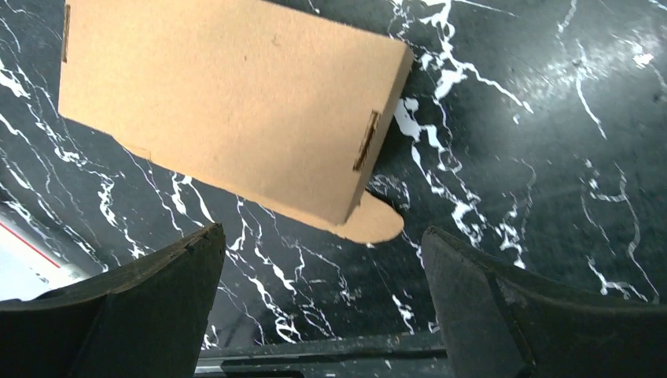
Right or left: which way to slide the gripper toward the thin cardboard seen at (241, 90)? Left
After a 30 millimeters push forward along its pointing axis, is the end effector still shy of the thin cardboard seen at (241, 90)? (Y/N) Y
